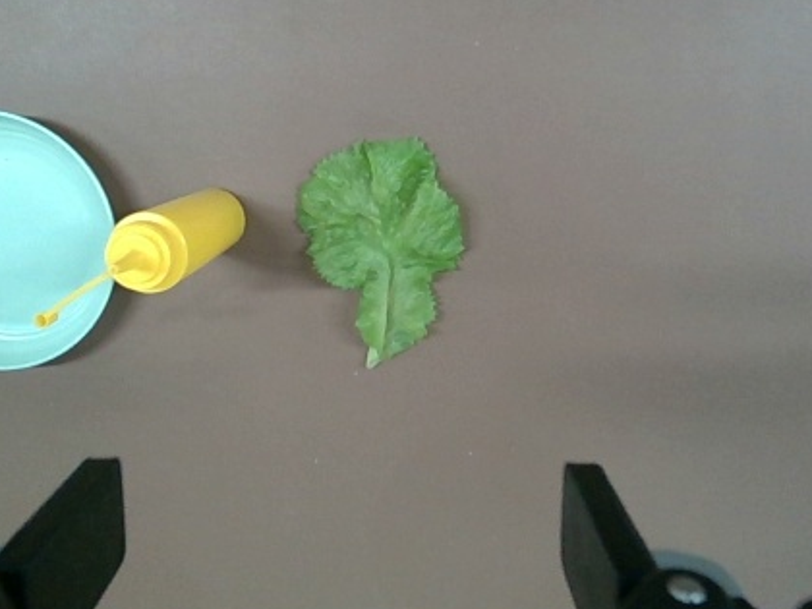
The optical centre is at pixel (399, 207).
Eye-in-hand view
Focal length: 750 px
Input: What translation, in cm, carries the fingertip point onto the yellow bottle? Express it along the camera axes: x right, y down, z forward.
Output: [-12.4, -3.9, 25.7]
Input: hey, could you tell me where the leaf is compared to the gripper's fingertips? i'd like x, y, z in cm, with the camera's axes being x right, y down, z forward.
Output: [-0.3, -5.2, 38.1]
